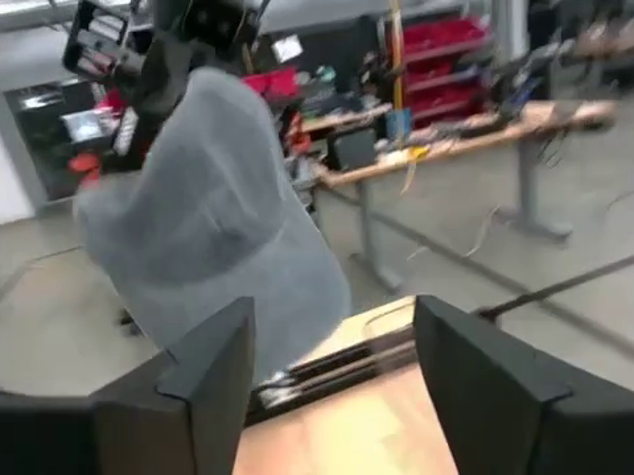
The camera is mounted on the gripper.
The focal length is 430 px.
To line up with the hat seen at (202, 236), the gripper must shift left.
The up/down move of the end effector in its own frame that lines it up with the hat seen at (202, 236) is 3 centimetres down.
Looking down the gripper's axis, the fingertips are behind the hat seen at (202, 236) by 14 centimetres.
